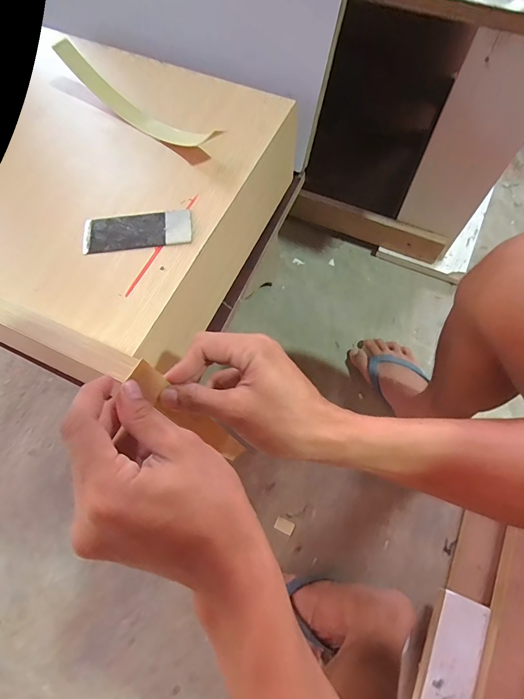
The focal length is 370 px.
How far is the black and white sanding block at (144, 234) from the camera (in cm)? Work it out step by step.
Endpoints: (82, 238), (192, 227)
Physical size ≈ 10.4 cm
Apparent size = √((192 - 82)² + (238 - 227)²) = 111 px
Depth = focal length × physical size / apparent size = 370 × 10.4 / 111 = 34.7 cm
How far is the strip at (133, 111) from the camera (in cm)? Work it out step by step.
Endpoints: (52, 47), (208, 141)
Physical size ≈ 19.2 cm
Apparent size = √((208 - 52)² + (141 - 47)²) = 182 px
Depth = focal length × physical size / apparent size = 370 × 19.2 / 182 = 39.0 cm
